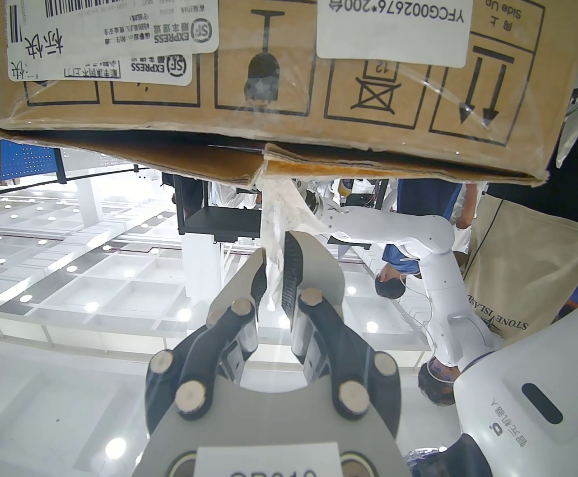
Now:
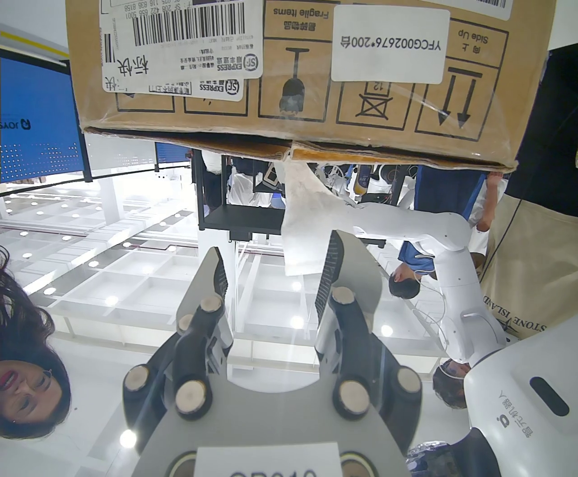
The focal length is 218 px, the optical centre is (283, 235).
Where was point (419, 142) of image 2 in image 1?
[434, 145]
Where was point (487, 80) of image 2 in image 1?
[519, 66]
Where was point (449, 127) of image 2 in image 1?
[471, 126]
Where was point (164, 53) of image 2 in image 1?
[83, 23]
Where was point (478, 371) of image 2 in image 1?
[469, 376]
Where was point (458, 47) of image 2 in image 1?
[485, 20]
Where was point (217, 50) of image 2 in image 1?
[154, 15]
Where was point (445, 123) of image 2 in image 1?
[468, 122]
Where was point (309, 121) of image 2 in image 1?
[288, 115]
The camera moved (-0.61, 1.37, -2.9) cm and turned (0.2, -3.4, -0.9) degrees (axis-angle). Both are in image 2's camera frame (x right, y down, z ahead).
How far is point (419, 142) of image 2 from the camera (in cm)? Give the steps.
In image 1: (434, 145)
Lens distortion: too large to triangulate
Depth by eye ≈ 10.2 cm
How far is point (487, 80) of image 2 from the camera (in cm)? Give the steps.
In image 1: (519, 66)
Lens distortion: too large to triangulate
Depth by eye ≈ 8.8 cm
